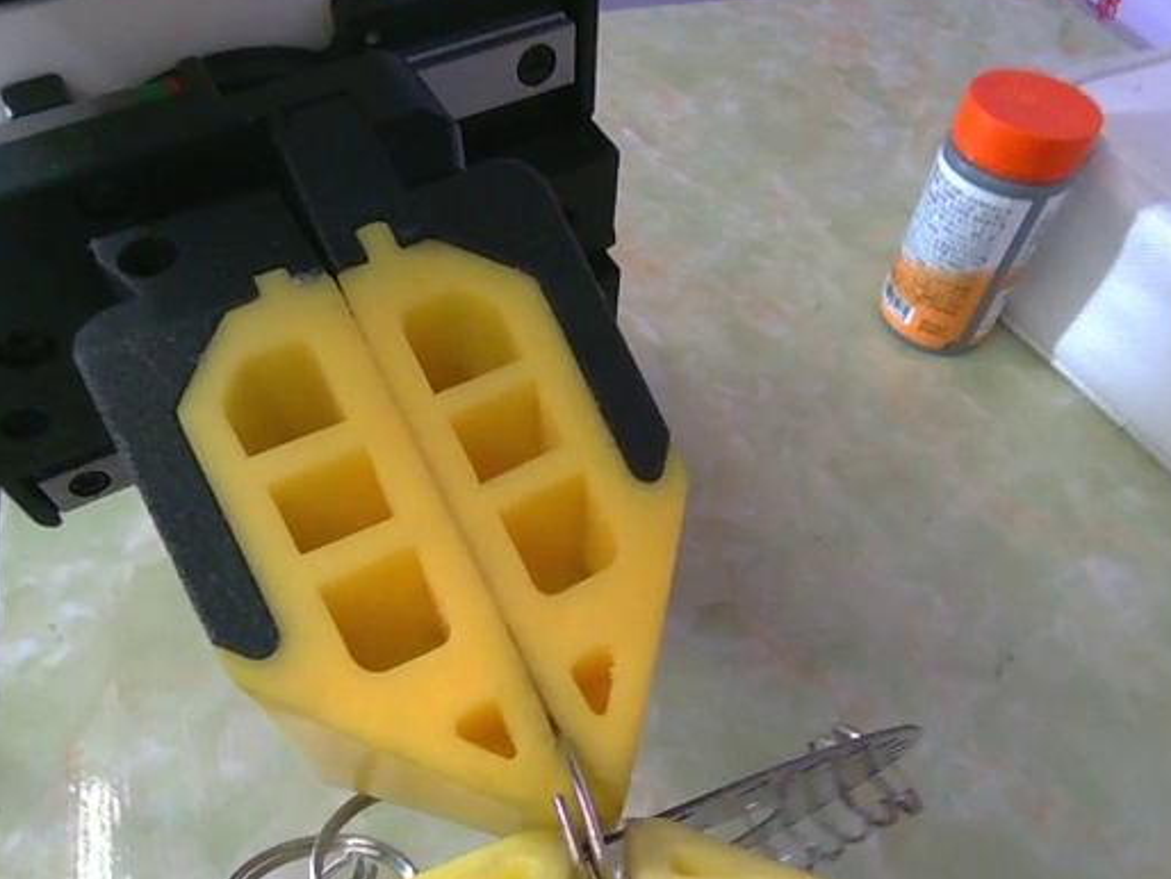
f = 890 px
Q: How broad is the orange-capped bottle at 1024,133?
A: ~48 mm
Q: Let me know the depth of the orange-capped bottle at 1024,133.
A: ~323 mm
